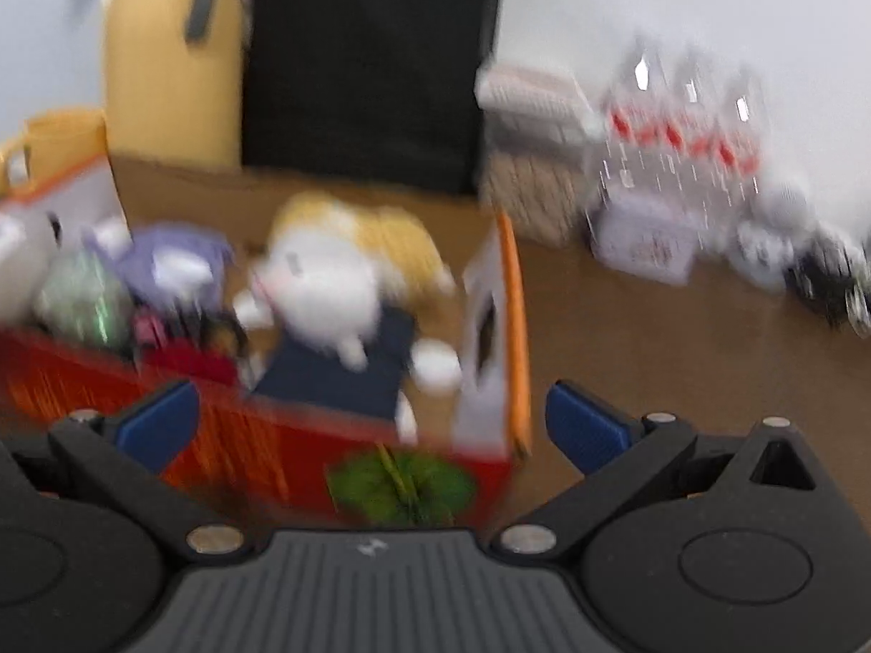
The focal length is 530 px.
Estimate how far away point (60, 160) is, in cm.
45.3
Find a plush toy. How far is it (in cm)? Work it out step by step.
Position in the image: (406, 256)
Edges: (284, 207), (454, 281)
Size in pixels = √((454 - 284)² + (281 - 207)²) = 185 px
True size ≈ 11.0 cm
Depth = focal length × true size / size in pixels = 530 × 11.0 / 185 = 31.5 cm
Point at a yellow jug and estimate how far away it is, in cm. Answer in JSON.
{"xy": [172, 69], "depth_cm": 42.1}
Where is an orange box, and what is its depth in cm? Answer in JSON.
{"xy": [299, 463], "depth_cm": 18.9}
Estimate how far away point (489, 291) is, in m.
0.320
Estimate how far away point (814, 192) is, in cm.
48.0
